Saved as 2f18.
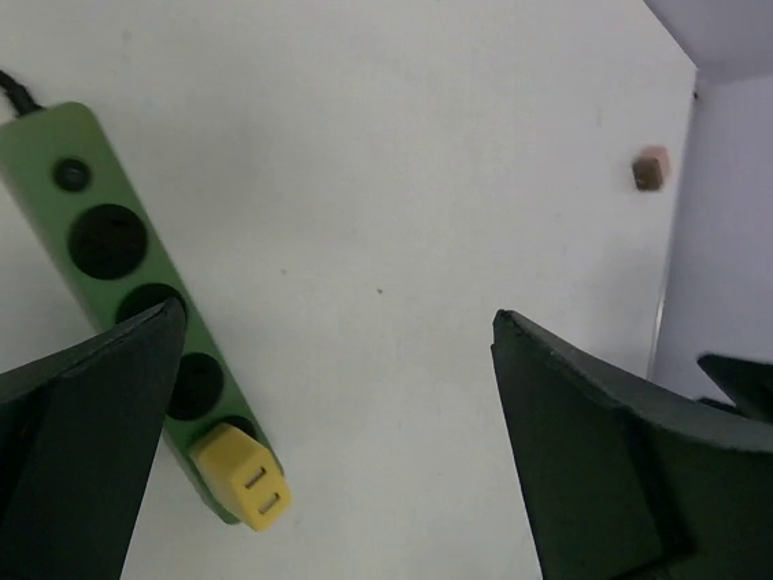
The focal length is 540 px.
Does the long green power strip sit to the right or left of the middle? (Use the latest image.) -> left
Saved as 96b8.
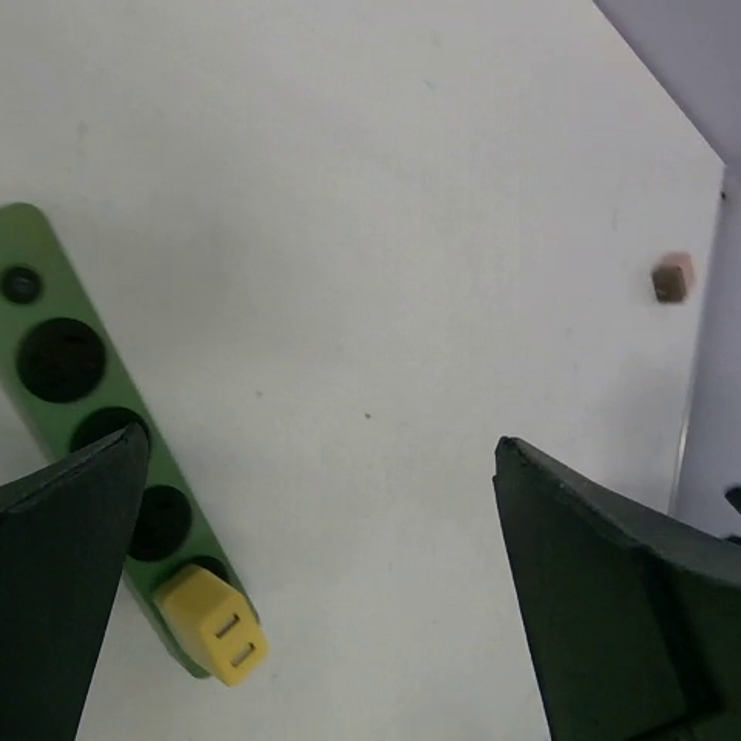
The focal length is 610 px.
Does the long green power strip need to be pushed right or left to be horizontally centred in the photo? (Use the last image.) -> right
